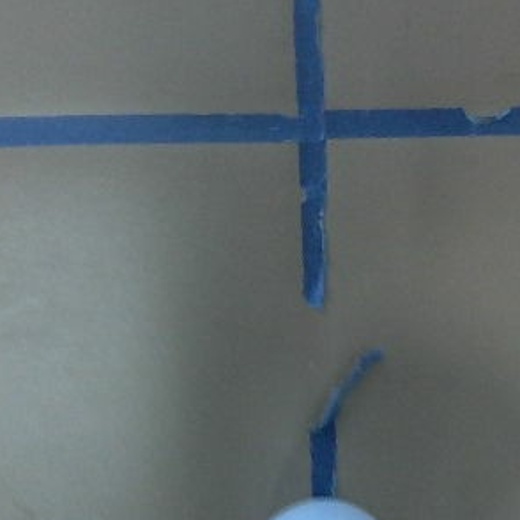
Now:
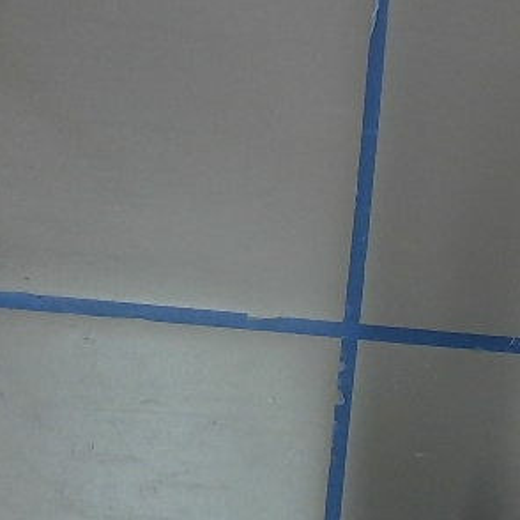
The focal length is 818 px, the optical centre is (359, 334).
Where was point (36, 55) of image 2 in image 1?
out of view
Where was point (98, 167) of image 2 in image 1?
out of view
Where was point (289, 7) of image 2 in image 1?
out of view
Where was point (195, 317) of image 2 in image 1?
out of view
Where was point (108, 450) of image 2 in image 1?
out of view
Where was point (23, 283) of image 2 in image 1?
out of view
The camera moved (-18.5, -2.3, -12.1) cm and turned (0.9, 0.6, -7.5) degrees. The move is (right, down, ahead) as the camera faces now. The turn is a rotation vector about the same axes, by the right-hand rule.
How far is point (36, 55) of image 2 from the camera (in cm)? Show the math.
Same point in image 1: out of view, so can't triangulate
Estimated depth ≈ 48.6 cm
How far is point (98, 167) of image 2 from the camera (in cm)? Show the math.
Same point in image 1: out of view, so can't triangulate
Estimated depth ≈ 49.3 cm
